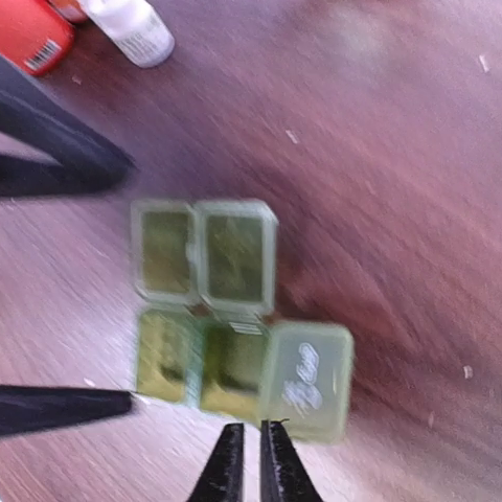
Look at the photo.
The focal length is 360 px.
If you packed items into a bag while scanning the picture left to right, would the white bottle at (136, 31) go in after the red bottle at (10, 31)? Return JSON.
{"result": "yes"}

If this photo were printed on thin paper and viewed through the back against a light, would the red bottle at (10, 31) appear to the right or left of the white bottle at (136, 31)? Return JSON.
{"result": "right"}

